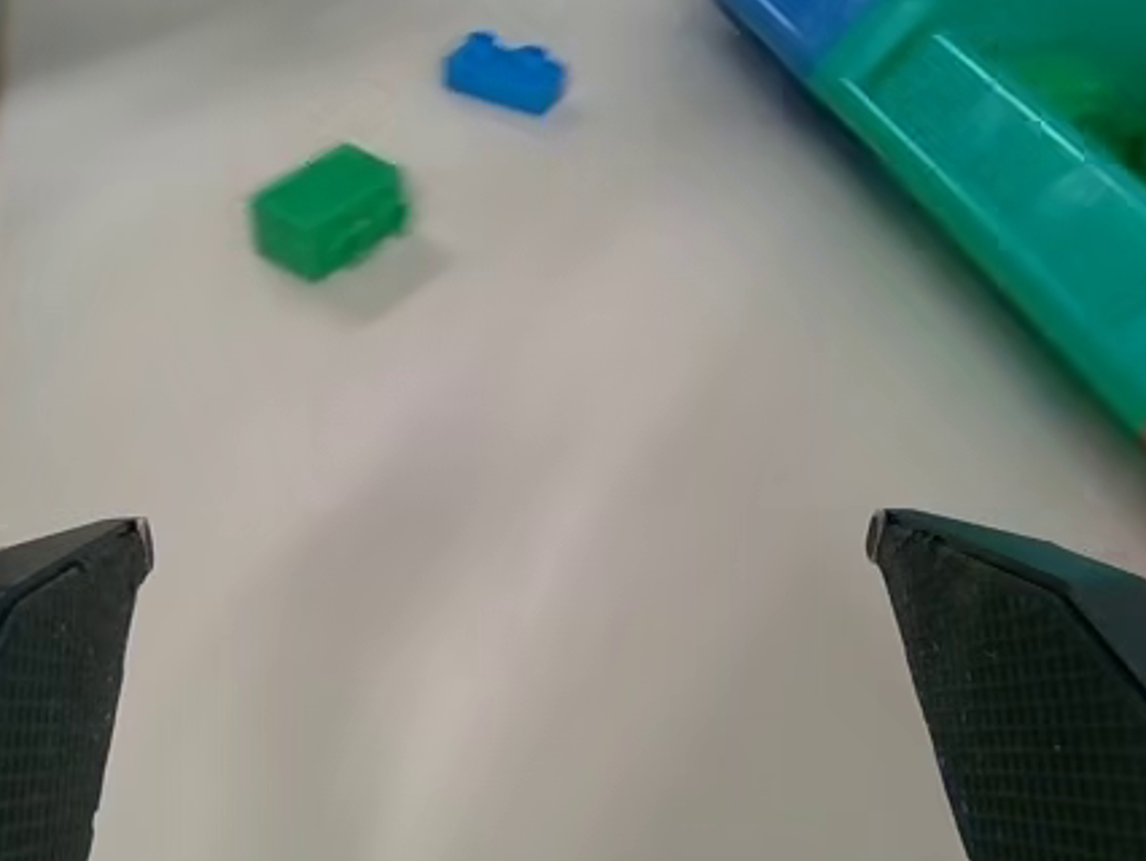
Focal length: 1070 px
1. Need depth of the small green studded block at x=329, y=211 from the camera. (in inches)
Estimated at 9.0 in.
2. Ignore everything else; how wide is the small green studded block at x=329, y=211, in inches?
Close to 0.9 in.
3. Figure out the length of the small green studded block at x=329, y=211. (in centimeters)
3.6 cm or so.
